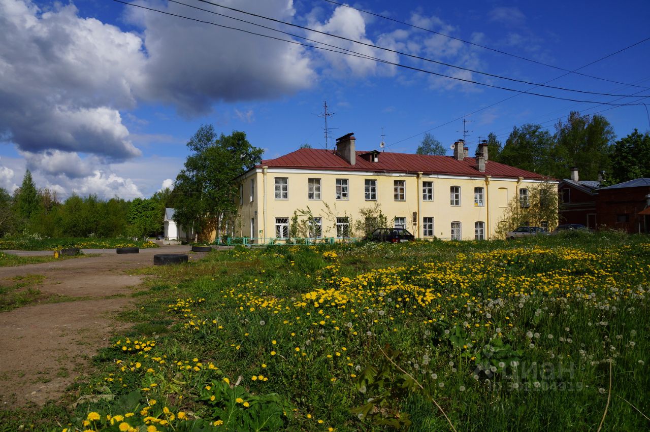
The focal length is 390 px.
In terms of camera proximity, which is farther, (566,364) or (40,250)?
(40,250)

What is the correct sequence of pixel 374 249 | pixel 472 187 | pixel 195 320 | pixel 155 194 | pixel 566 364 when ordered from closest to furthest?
pixel 566 364
pixel 195 320
pixel 374 249
pixel 472 187
pixel 155 194

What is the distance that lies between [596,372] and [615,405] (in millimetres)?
585

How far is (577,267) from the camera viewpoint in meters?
9.27

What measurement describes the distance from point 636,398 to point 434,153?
207ft

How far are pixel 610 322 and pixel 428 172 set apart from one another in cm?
3132

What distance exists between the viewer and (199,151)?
47.2 meters

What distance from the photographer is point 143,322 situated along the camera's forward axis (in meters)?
5.84

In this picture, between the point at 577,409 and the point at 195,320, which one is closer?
the point at 577,409

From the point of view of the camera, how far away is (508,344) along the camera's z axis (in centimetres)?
391

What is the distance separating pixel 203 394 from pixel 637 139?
60813 mm

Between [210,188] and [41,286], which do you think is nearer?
[41,286]

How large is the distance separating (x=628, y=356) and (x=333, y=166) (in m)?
28.8

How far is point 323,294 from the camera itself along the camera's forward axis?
570 centimetres

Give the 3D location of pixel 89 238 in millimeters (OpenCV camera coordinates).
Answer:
(-18664, 1772, 30859)

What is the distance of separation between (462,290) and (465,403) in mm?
3477

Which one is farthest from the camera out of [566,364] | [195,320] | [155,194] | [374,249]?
[155,194]

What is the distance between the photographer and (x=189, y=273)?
11.2 m

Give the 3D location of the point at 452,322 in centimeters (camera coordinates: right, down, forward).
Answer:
(157, 131, 479)

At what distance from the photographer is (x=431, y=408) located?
314 centimetres

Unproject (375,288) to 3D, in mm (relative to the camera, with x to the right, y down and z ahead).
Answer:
(865, 1243, 6664)

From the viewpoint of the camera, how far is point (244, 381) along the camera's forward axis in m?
3.65

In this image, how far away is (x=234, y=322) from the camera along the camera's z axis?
4938mm
